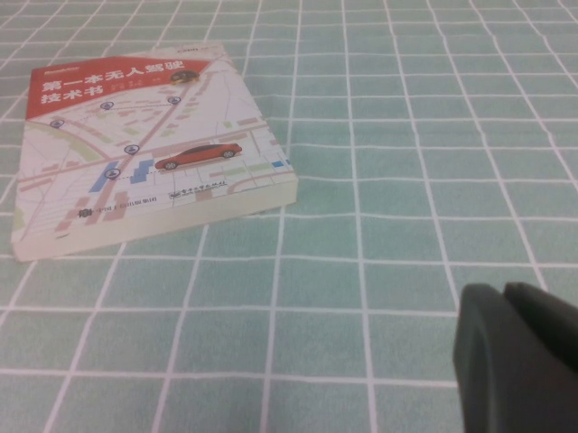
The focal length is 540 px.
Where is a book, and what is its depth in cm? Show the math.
Pixel: (145, 145)
Endpoints: (19, 169), (261, 115)
Apparent size = √((261 − 19)² + (169 − 115)²) = 248 px
Physical size ≈ 18.2 cm
Distance from the camera = focal length × physical size ÷ apparent size = 540 × 18.2 ÷ 248 = 39.6 cm
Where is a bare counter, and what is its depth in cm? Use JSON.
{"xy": [406, 226], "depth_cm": 34.8}
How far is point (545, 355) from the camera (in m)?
0.083
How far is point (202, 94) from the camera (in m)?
0.466
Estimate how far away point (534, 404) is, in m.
0.069
